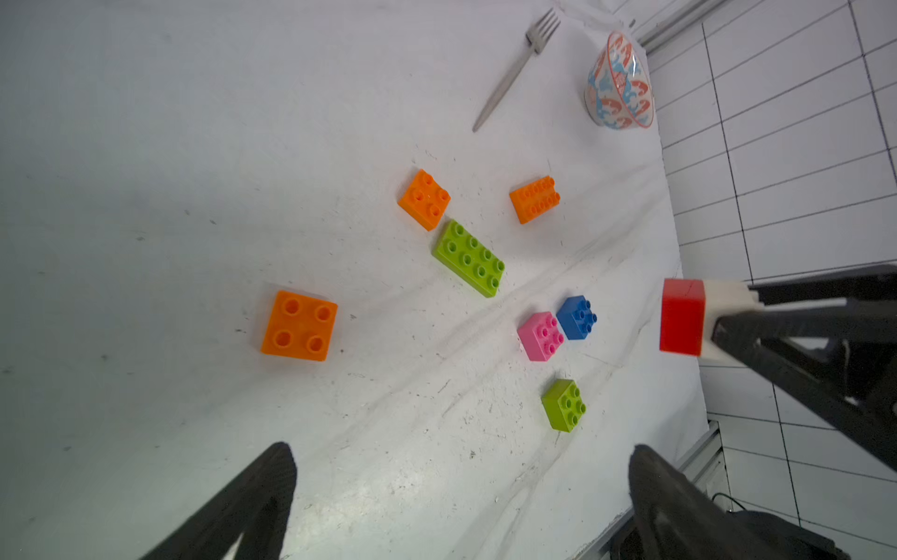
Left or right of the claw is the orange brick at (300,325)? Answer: left
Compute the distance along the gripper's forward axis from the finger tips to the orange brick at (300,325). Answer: 8 cm
